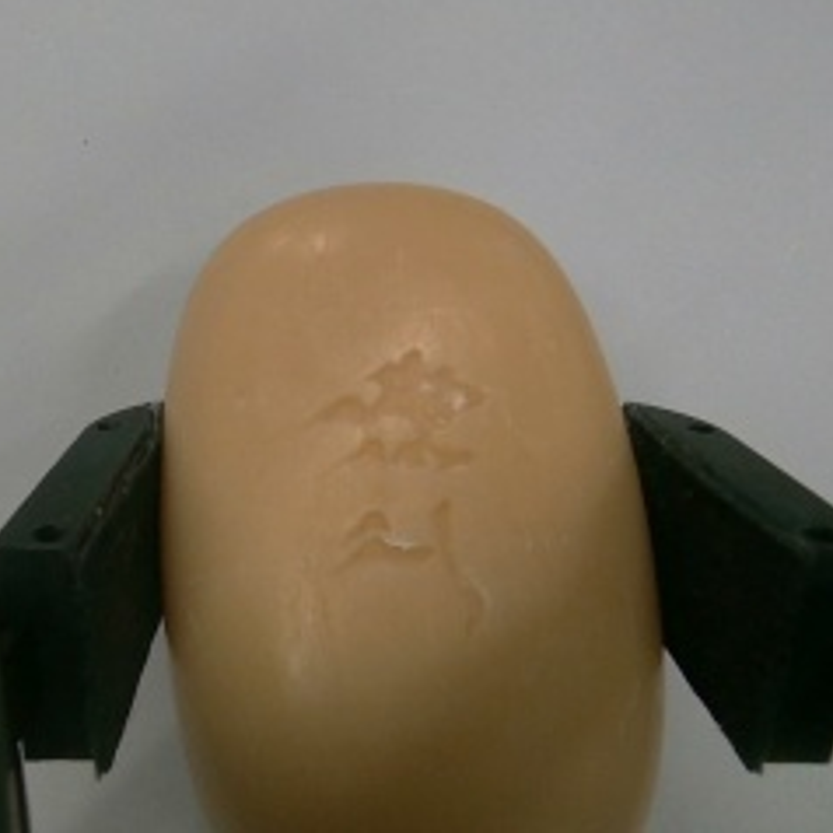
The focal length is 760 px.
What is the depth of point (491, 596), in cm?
7.4
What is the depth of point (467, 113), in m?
0.158
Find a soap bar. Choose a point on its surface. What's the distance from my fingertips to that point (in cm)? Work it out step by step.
Where the fingertips would meet: pixel (380, 463), depth ~ 11.4 cm
Soap bar: pixel (414, 624), depth ~ 7.3 cm
Forward = object depth - fingertip depth = 7.3 - 11.4 = -4.1 cm
Right of the fingertips ~ 0.0 cm
Down from the fingertips ~ 1.3 cm
Distance = sqrt(forward**2 + right**2 + down**2) = sqrt((-4.1)**2 + 0.0**2 + 1.3**2) = 4.3 cm
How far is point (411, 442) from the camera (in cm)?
7.9
